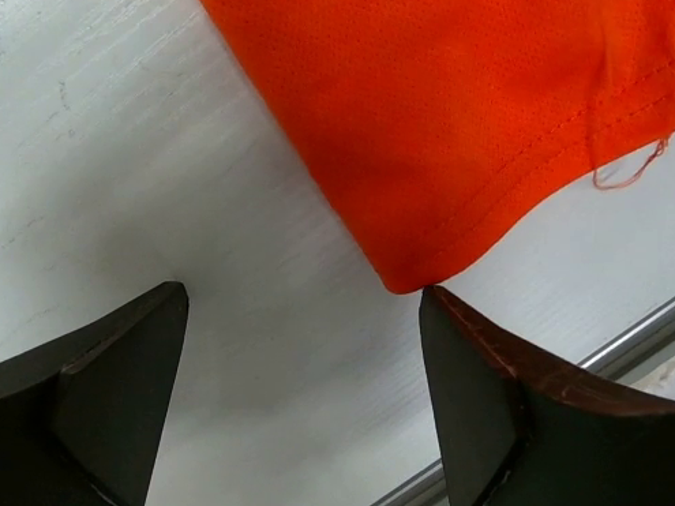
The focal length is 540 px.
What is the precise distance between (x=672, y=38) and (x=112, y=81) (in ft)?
0.451

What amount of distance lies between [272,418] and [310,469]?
34mm

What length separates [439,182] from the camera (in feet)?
0.471

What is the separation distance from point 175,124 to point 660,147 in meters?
0.139

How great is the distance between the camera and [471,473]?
100 millimetres

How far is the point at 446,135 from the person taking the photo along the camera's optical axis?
0.459ft

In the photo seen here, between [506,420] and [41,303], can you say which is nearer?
[506,420]

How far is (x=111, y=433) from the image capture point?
3.90 inches

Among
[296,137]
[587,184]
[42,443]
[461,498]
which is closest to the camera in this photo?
[42,443]

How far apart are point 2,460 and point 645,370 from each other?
23.6 cm

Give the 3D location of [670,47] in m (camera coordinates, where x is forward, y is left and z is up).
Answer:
(0.136, -0.085, 0.053)

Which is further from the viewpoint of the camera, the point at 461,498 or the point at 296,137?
the point at 296,137

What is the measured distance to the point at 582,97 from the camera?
144 mm

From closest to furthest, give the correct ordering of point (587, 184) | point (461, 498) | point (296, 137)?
point (461, 498), point (296, 137), point (587, 184)

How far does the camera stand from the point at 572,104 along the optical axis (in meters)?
0.144

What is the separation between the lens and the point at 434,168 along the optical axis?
0.466 feet

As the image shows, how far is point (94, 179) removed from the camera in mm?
126

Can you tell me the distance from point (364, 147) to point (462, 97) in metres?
0.029

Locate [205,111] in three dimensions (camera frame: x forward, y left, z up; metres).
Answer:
(0.125, 0.031, 0.034)

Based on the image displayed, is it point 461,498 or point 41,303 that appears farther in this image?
point 41,303

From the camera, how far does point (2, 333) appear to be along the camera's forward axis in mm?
140

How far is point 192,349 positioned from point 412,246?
0.072 meters

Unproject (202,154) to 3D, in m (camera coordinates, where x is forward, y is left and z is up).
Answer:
(0.130, 0.033, 0.024)
